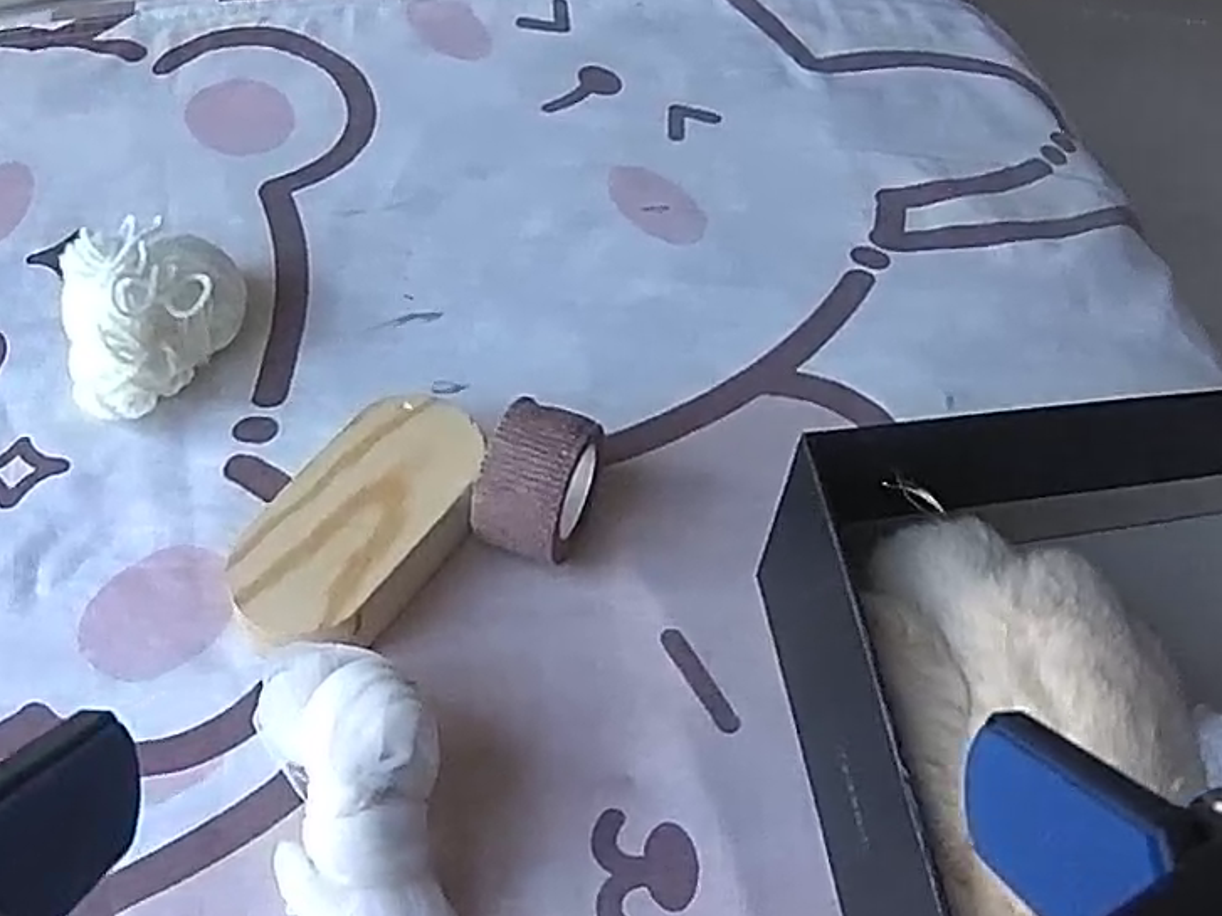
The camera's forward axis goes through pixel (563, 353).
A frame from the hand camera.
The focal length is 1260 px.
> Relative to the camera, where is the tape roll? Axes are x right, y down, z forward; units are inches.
(-0.1, 0.4, 13.6)
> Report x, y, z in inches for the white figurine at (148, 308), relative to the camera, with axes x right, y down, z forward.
(-4.9, -1.5, 14.8)
